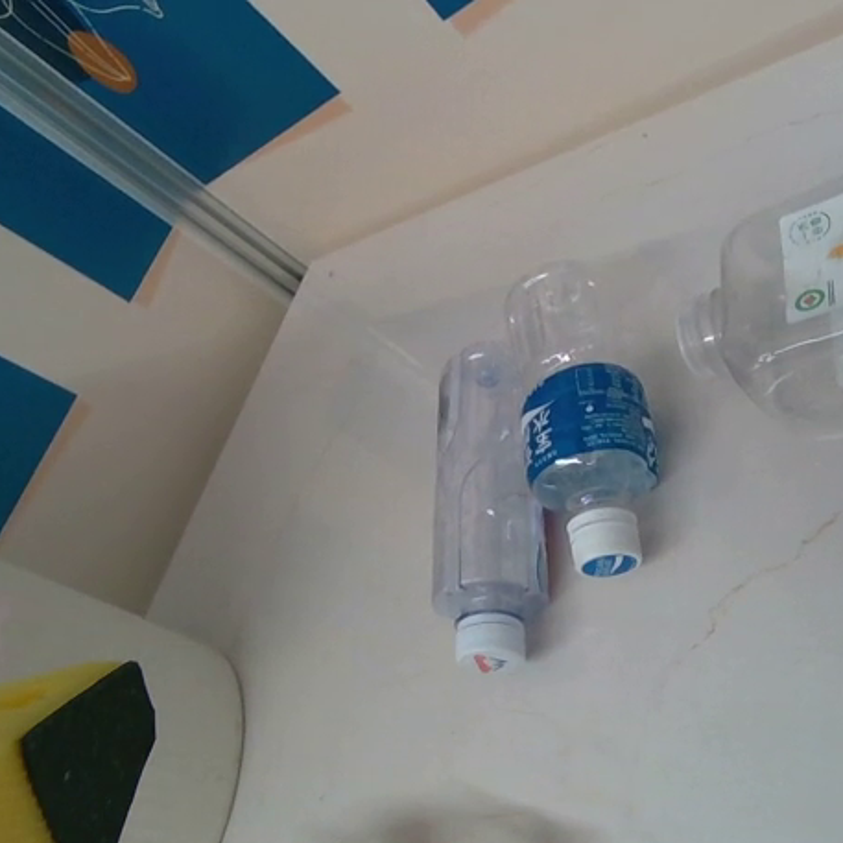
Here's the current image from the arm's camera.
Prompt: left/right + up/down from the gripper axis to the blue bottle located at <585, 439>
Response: Right: 3.7cm, down: 6.9cm.

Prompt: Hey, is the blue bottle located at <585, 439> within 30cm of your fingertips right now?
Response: Yep.

